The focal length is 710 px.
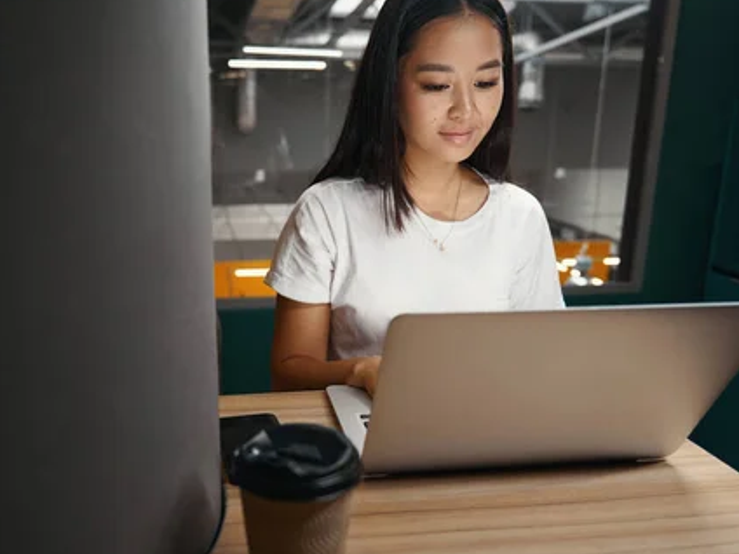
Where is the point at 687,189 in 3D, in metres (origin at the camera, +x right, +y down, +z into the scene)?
(1.46, -0.40, 3.43)

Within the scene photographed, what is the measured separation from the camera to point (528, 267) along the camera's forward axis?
1.82 meters

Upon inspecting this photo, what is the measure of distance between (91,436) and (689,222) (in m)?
3.39

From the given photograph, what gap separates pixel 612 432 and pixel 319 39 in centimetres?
379

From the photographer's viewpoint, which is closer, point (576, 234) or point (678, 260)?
point (678, 260)

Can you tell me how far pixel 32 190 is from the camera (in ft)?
1.61

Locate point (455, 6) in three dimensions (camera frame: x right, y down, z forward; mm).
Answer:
(173, -548, 1475)

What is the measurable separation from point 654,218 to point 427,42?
7.56 feet

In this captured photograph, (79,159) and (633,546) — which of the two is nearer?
(79,159)

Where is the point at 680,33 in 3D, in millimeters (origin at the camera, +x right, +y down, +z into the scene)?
(1366, -1071, 3288)

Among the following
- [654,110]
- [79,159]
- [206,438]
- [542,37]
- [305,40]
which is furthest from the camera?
[542,37]

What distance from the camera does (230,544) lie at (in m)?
0.75

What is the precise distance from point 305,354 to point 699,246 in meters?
2.55

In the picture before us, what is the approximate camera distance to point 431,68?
146 cm

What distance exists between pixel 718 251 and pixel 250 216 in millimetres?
3127

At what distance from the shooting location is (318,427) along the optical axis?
64cm

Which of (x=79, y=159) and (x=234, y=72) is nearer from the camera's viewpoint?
(x=79, y=159)

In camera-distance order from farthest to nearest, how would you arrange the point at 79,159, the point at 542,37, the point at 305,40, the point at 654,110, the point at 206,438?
the point at 542,37 > the point at 305,40 > the point at 654,110 > the point at 206,438 > the point at 79,159

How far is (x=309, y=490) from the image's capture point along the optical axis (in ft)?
1.85

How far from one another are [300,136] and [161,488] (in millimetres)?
4373

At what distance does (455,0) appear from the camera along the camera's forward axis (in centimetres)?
148

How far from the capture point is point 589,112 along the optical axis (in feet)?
17.4

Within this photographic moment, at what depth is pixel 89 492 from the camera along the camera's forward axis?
57cm
